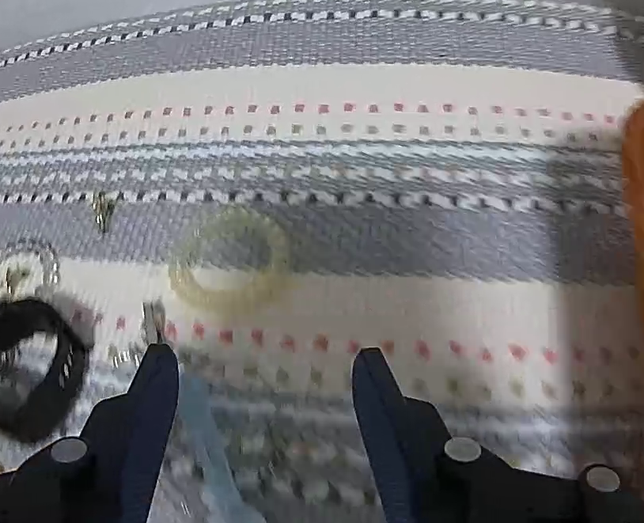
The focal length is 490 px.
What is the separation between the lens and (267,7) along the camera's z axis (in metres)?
0.280

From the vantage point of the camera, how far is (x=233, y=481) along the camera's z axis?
0.169 meters

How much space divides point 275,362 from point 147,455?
109 mm

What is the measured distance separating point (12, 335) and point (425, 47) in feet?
0.886

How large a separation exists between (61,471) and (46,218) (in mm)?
217

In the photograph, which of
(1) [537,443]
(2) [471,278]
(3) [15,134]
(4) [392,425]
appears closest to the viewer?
(4) [392,425]

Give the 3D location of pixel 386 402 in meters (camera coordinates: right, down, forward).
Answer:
(0.014, 0.029, 0.097)

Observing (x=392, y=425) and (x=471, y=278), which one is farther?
(x=471, y=278)

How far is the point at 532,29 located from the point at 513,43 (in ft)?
0.062

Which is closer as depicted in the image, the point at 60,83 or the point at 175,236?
the point at 175,236

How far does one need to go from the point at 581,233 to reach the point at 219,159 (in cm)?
18.1

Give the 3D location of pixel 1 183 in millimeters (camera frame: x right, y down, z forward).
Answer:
(-206, -49, 264)

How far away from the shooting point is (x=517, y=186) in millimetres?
212

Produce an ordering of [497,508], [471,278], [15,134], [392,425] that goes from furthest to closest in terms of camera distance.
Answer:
[15,134]
[471,278]
[392,425]
[497,508]

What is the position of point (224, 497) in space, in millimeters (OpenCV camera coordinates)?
(-35, 89, 166)

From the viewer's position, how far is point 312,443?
17.4cm

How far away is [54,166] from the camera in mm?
262

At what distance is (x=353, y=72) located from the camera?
0.256 metres

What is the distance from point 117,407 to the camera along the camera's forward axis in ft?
0.292

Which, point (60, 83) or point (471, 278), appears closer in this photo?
point (471, 278)

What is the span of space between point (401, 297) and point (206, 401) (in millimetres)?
89

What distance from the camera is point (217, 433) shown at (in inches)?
7.05

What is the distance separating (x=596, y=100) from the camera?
0.228 metres
